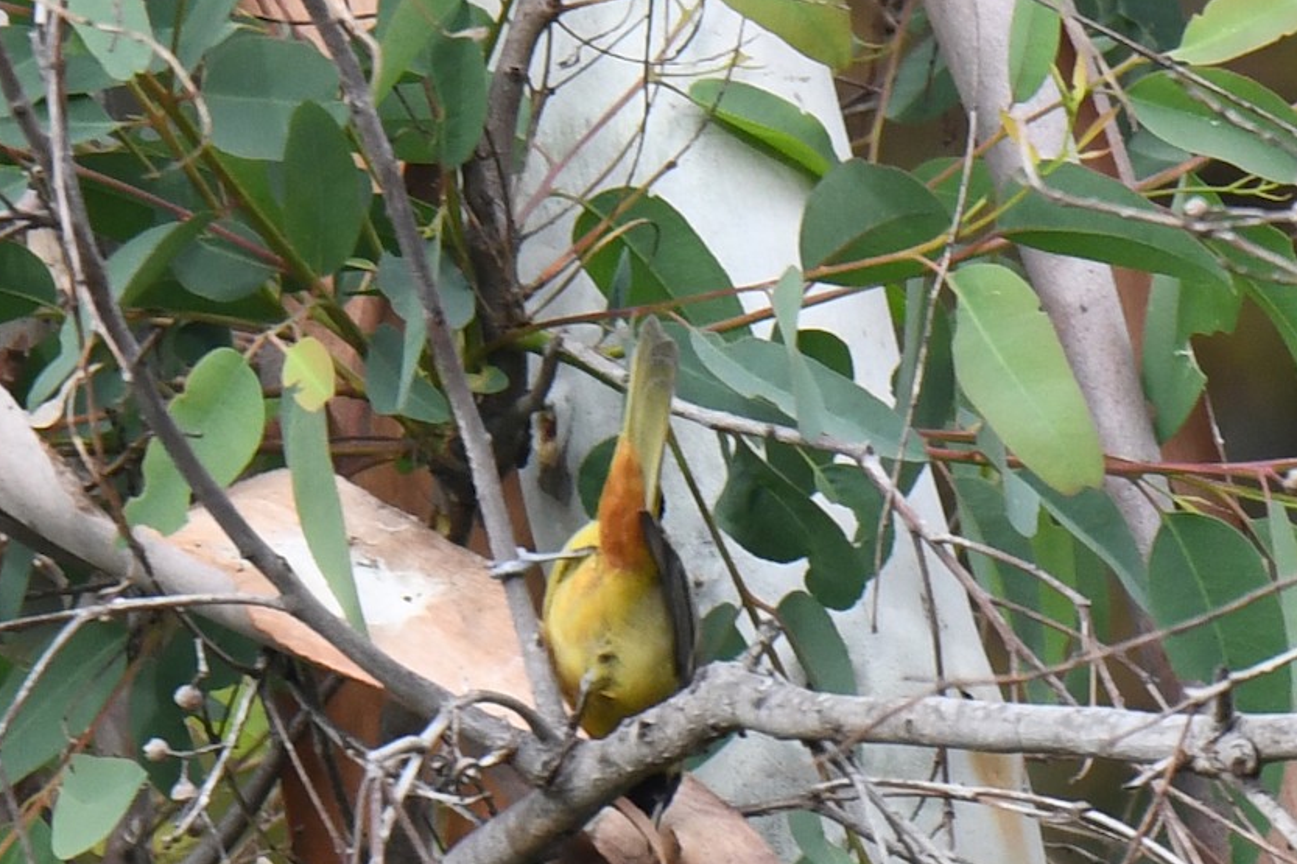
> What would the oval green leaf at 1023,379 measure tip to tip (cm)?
around 7.2 cm
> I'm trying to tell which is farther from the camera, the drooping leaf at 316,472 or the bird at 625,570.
It's the bird.
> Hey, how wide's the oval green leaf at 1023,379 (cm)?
About 3.1 cm across.
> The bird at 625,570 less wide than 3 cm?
no
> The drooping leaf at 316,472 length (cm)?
Probably 8.3 cm.
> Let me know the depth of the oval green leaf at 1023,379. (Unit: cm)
That's 85.8 cm.
